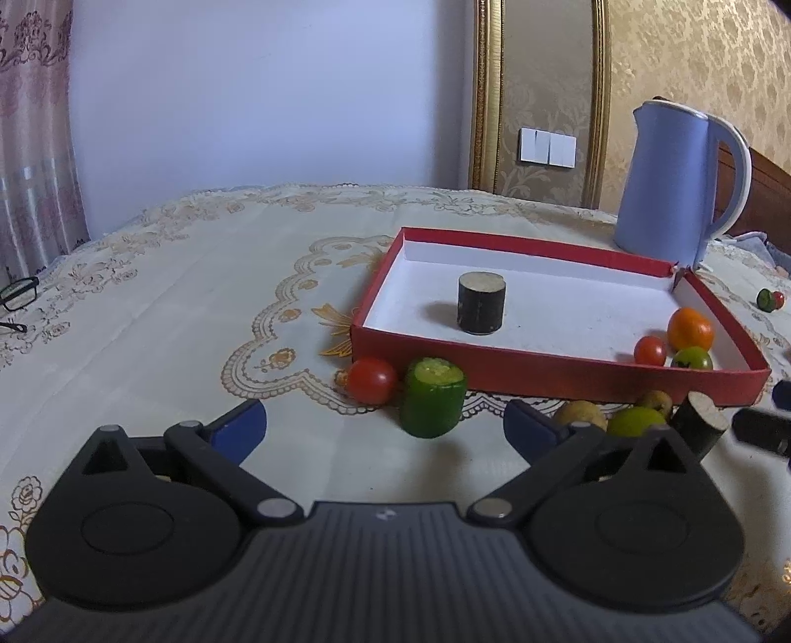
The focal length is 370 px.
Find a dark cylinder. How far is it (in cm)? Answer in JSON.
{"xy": [480, 302], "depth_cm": 24.3}
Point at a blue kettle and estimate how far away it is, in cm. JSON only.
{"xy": [684, 180], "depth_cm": 33.8}
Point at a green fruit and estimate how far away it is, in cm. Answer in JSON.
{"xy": [692, 358], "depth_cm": 17.8}
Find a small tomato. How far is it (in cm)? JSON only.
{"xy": [649, 349], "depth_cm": 20.7}
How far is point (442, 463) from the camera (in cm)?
16.4
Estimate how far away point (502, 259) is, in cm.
34.9
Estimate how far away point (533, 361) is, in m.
0.187
